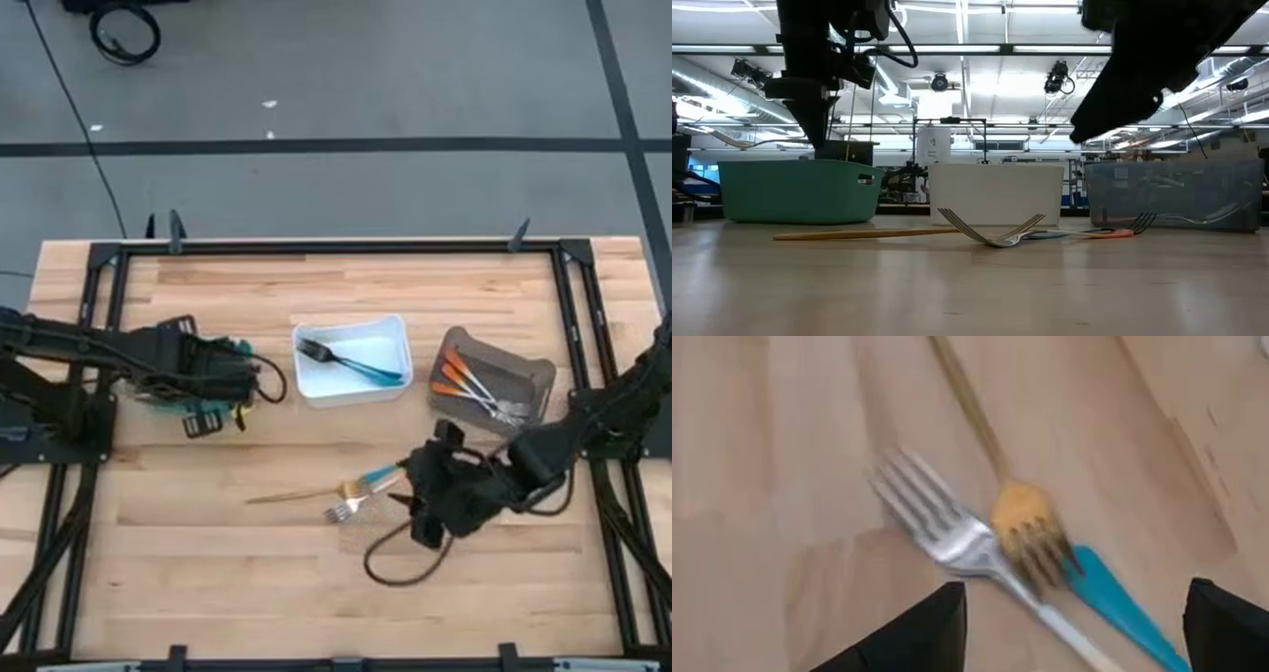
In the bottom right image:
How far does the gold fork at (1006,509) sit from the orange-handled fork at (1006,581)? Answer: 3.3 centimeters
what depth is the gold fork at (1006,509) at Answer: 22.2 centimeters
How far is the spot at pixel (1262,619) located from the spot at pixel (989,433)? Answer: 17.8 centimeters
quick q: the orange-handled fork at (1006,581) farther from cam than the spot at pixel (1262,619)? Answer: Yes
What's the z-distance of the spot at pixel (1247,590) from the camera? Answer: 19.1 centimeters
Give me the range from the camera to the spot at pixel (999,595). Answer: 20.7 centimeters
